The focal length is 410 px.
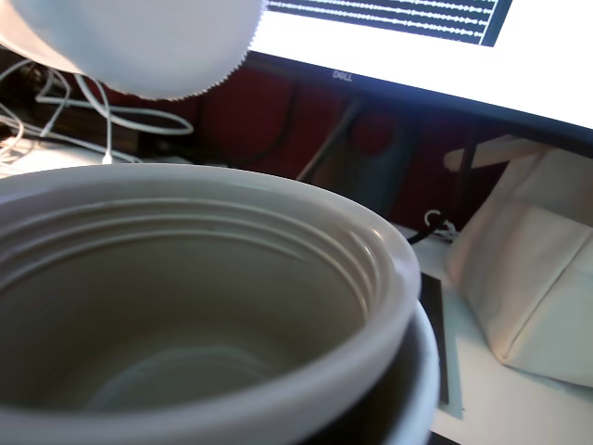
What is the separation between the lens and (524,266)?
10.23 inches

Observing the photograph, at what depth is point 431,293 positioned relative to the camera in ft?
1.09

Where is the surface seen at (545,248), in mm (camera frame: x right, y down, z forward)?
(147, 36, 247)

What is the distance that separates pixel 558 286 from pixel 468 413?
0.323ft

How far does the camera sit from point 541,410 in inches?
7.93

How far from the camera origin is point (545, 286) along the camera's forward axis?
23.6cm

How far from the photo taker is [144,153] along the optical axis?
1.348 ft

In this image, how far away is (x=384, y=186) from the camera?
1.027ft

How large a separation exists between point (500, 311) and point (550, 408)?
81mm

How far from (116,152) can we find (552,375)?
17.20 inches

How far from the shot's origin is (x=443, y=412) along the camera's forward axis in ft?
0.63

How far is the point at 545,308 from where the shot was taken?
231 mm

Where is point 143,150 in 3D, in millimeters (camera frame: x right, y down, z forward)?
(-195, -47, 409)

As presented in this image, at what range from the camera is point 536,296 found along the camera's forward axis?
239mm

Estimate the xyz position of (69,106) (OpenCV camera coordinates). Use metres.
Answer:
(-0.285, -0.099, 0.393)
